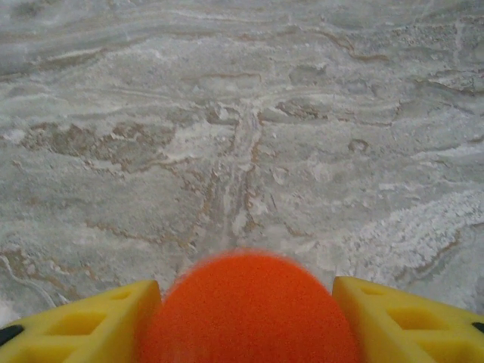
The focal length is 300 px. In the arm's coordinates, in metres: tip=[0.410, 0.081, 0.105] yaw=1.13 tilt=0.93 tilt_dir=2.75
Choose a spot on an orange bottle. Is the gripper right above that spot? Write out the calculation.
Orange bottle: pixel (249, 299)
Where the gripper would land: (246, 293)
Offset right in the picture ~ 0.002 m
Offset up in the picture ~ -0.004 m
Picture right, in the arm's axes = (cos(yaw), sin(yaw)) = (cos(1.13), sin(1.13)) = (0.427, 0.904)
Picture up, in the arm's axes = (-sin(yaw), cos(yaw)) = (-0.904, 0.427)
Move = offset right * picture right + offset up * picture up = 0.002 * (0.427, 0.904) + (-0.004) * (-0.904, 0.427) = (0.004, 0.000) m
Target = tip + move = (0.410, 0.081) + (0.004, 0.000) = (0.414, 0.081) m
Distance to move = sqrt(0.004**2 + 0.000**2) = 0.004 m
Lined up (within 0.02 m)? 0.004 < 0.02, so yes
